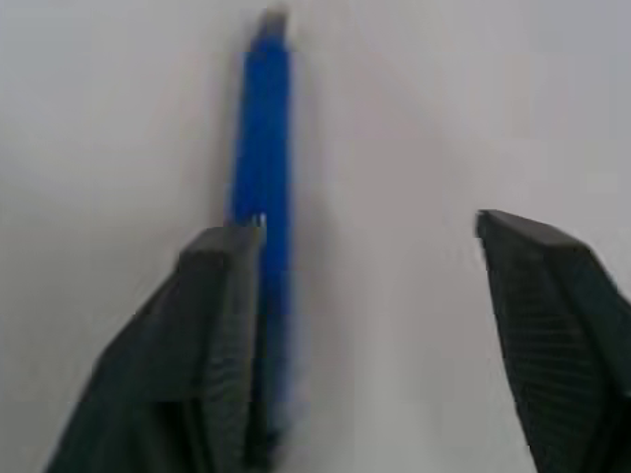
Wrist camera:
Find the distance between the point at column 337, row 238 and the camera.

13.4 cm

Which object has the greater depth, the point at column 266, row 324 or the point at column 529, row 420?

The point at column 266, row 324

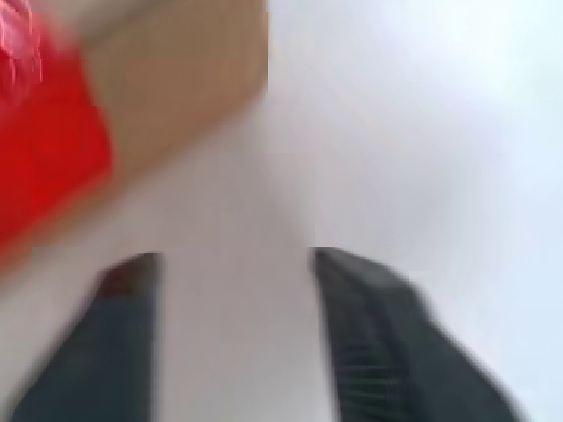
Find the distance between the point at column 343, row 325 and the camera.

8.4 cm

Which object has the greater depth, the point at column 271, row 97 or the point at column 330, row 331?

The point at column 271, row 97

